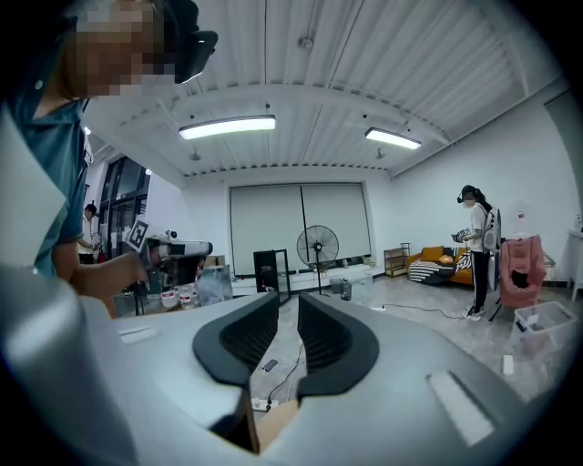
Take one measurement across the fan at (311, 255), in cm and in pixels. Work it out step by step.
Physical size ≈ 70.0 cm
Opposite edges: (297, 249), (331, 263)
Apparent size = sqrt((331 - 297)^2 + (263 - 249)^2) = 37 px
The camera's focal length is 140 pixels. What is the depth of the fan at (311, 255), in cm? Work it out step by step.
Distance = focal length * physical size / apparent size = 140 * 70.0 / 37 = 264.9 cm
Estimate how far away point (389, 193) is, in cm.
348.4
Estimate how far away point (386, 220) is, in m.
3.383
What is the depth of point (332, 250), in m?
2.495
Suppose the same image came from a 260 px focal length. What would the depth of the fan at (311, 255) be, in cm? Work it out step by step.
Distance = focal length * physical size / apparent size = 260 * 70.0 / 37 = 491.9 cm
